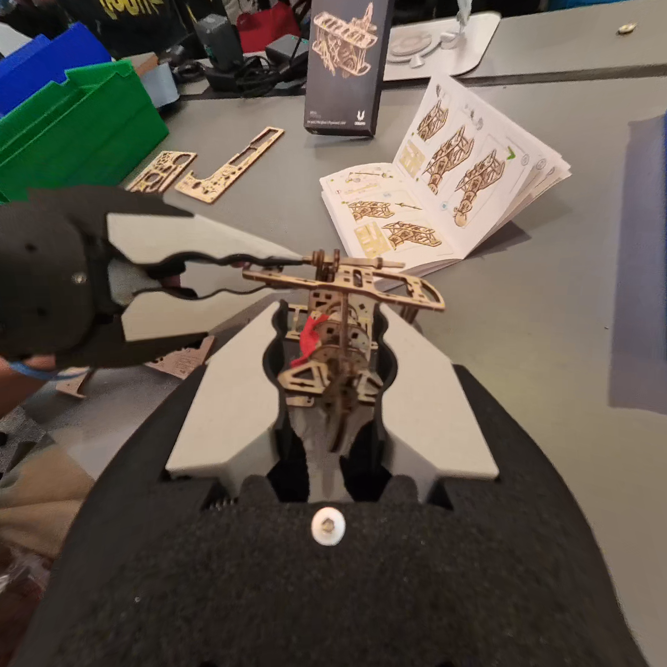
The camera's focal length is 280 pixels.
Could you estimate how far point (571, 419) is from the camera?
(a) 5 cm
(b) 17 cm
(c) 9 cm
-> (b)
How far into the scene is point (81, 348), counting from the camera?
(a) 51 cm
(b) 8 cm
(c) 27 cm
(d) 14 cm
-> (d)
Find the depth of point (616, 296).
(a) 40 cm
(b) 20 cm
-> (b)
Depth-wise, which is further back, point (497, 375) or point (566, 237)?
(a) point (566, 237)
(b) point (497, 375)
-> (a)
